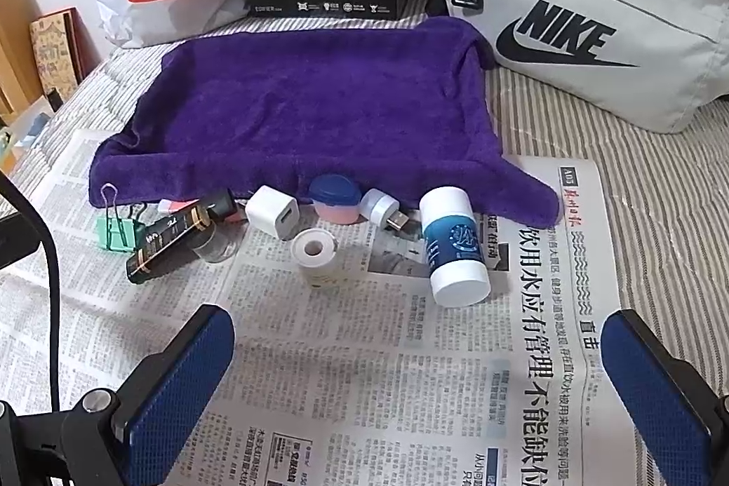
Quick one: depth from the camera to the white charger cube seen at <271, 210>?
11.5 inches
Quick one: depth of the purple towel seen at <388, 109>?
15.7 inches
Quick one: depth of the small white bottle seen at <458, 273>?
9.9 inches
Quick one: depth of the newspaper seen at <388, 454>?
8.0 inches
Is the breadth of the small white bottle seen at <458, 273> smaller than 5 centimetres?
Yes
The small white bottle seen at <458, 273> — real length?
3.2 inches
